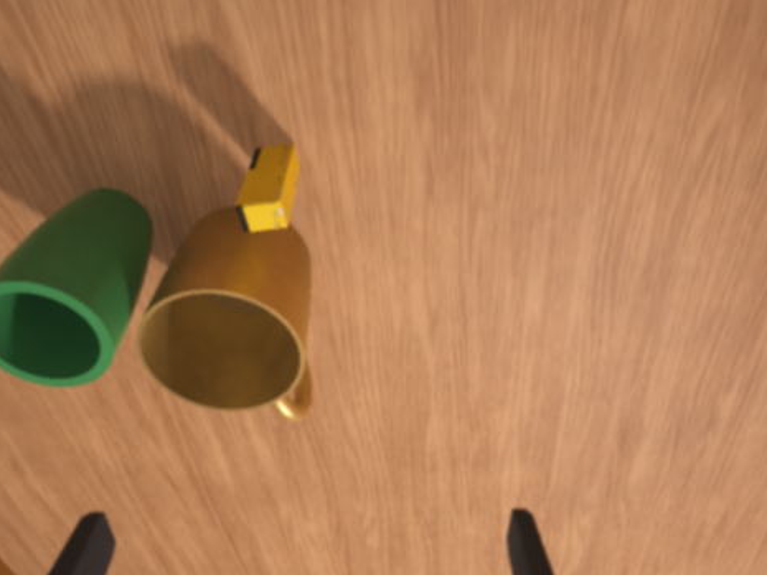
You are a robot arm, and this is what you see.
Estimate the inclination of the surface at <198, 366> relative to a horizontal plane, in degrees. 89°
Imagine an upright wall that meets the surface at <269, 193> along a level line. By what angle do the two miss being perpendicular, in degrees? 89°
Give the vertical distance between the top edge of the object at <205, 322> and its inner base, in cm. 6.7 centimetres
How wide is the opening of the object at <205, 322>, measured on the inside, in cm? 6.8 centimetres
